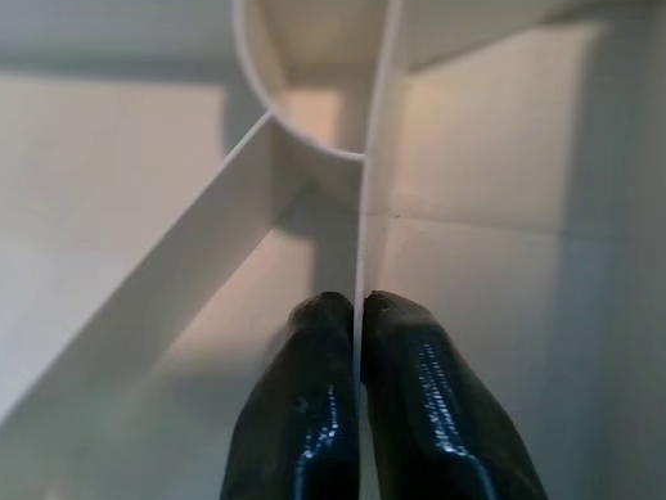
[request] Depth of point (256, 264) minus depth of point (589, 456)?
[reply] 1.0 inches
[request] distance camera point (413, 274)
[reply] 4.6 inches
[request] For this image, is the camera closer to point (243, 433) or not, when compared with point (417, 210)? Write 1 for yes and 0 for no.
[reply] 1
